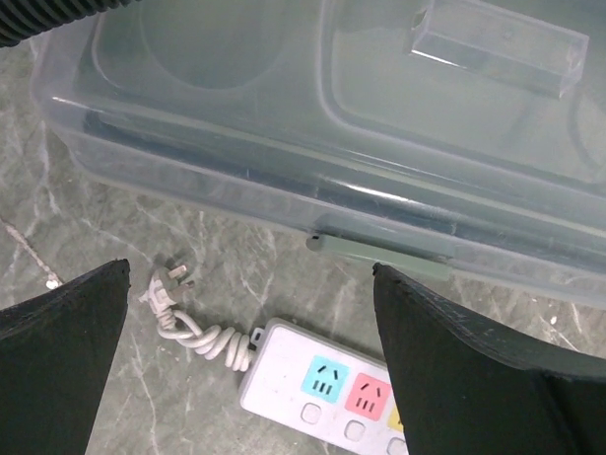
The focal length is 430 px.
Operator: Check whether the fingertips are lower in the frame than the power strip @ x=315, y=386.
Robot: no
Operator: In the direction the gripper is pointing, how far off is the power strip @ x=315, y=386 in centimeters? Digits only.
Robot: 4
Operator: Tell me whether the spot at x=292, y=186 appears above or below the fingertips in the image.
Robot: above
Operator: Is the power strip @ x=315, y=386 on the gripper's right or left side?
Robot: right
